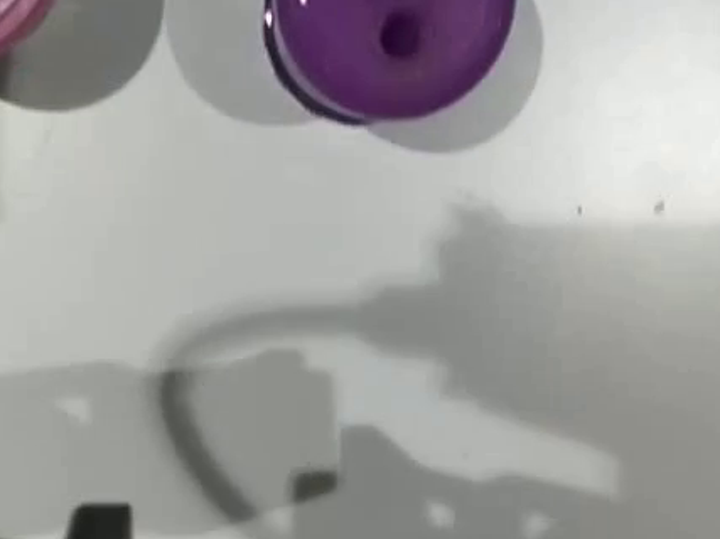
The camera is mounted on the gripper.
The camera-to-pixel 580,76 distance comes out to 11.9 inches.
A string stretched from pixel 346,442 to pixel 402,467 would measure 0.6 inches.
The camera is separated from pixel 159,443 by 11.8 inches.
